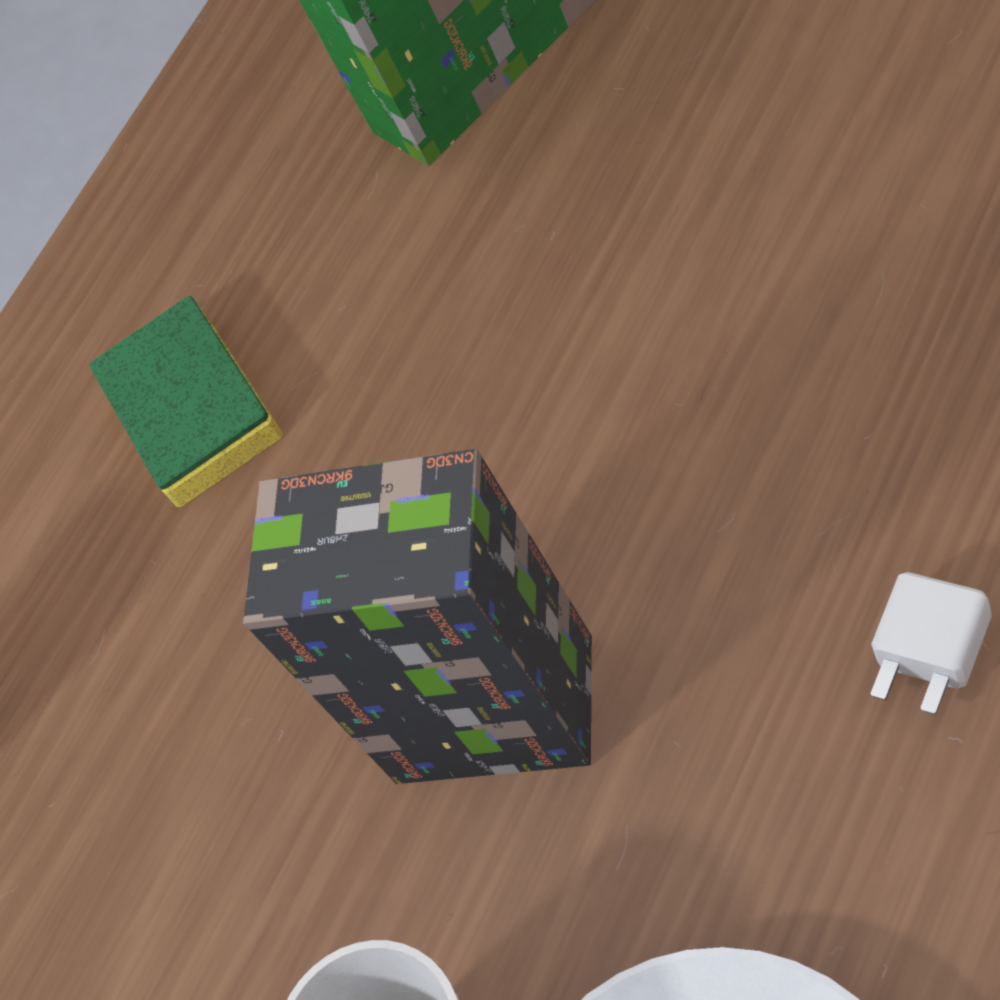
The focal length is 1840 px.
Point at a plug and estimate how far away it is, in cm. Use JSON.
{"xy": [929, 636], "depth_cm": 77.6}
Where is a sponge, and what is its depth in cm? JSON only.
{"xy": [184, 401], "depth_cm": 97.4}
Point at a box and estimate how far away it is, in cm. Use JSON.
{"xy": [422, 618], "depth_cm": 70.3}
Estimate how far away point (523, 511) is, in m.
0.902
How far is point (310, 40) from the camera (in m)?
1.127
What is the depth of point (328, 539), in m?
0.718
